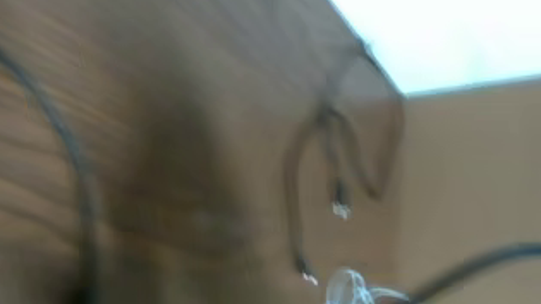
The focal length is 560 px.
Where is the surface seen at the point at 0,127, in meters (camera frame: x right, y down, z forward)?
(-0.137, -0.012, 0.281)

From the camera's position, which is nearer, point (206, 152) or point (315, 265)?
point (206, 152)

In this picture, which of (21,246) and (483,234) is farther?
(483,234)

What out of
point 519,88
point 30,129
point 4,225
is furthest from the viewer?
point 519,88

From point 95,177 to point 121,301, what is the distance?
0.080m

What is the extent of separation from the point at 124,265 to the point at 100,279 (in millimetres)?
22

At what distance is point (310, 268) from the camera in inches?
23.61

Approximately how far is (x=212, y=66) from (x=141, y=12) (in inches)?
3.44

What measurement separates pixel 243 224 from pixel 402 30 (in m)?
0.413

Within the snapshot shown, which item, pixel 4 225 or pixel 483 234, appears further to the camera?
pixel 483 234

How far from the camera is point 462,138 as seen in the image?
898mm

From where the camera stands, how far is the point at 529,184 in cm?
83.0

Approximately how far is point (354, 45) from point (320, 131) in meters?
0.180

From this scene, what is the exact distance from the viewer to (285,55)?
0.586m

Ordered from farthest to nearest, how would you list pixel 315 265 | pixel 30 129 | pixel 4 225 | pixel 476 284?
pixel 476 284 > pixel 315 265 > pixel 30 129 > pixel 4 225

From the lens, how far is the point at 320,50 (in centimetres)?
66.8

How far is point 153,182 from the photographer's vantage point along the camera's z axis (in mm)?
382

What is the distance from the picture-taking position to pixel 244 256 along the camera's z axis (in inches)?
18.89

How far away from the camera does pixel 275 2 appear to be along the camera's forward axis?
0.574 m

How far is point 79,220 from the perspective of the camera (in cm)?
32.0

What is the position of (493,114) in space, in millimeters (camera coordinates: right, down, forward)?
(344, -56, 888)

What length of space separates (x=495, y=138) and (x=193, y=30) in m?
0.597

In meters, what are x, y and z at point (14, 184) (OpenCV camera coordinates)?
(-0.133, 0.017, 0.284)
